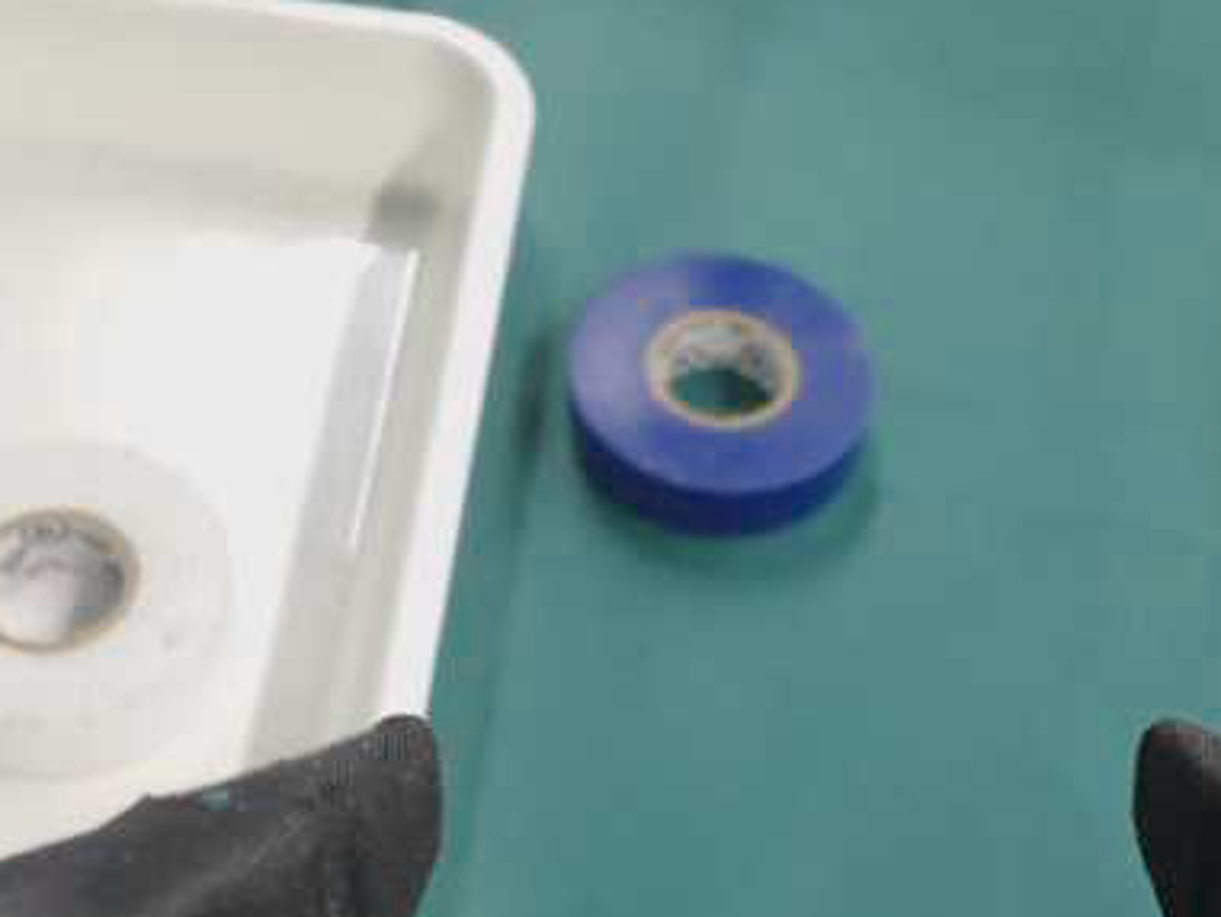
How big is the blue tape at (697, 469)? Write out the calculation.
Physical span: about 7.2 cm
Opposite edges: (572, 394), (870, 394)
Span in pixels = 870 - 572 = 298 px
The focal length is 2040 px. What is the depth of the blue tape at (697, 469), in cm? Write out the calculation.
Depth = focal length * physical span / span in pixels = 2040 * 7.2 / 298 = 49.3 cm
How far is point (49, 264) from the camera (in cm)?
50.9
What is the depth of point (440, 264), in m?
0.509
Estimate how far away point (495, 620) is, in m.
0.472
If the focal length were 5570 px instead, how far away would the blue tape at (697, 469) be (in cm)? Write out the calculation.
Depth = focal length * physical span / span in pixels = 5570 * 7.2 / 298 = 134.6 cm
